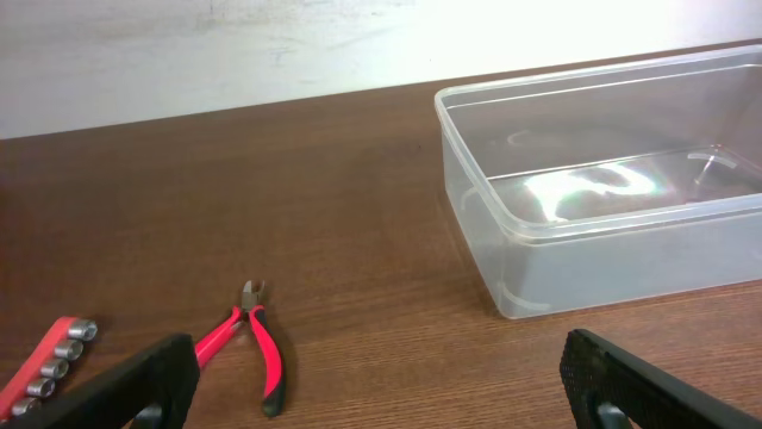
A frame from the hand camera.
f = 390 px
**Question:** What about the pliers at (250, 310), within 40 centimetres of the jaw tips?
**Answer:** yes

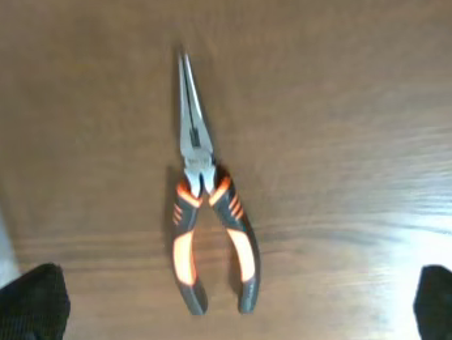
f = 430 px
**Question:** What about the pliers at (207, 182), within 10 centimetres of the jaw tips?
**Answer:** no

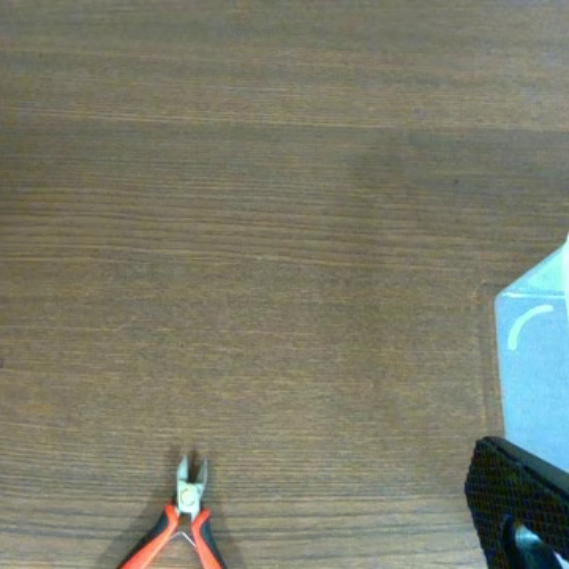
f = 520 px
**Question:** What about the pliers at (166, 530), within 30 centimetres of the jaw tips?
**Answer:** yes

